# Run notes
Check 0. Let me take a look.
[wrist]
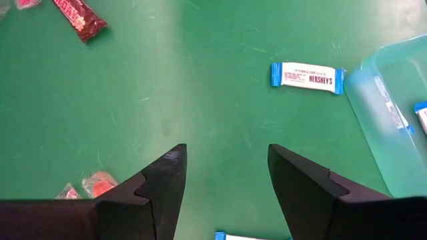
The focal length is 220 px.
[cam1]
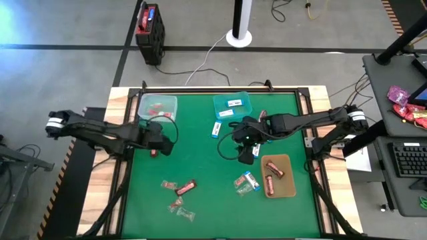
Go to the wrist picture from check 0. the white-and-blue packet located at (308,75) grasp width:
3 centimetres
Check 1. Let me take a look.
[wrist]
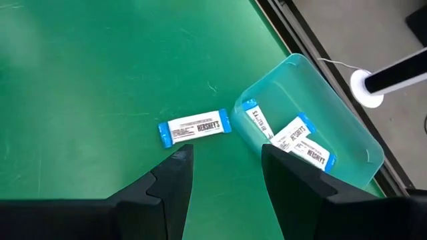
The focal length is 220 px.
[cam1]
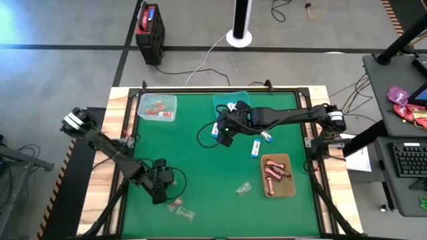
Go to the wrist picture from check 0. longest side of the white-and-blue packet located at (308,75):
10 centimetres
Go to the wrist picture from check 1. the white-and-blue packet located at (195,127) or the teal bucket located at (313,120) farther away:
The teal bucket
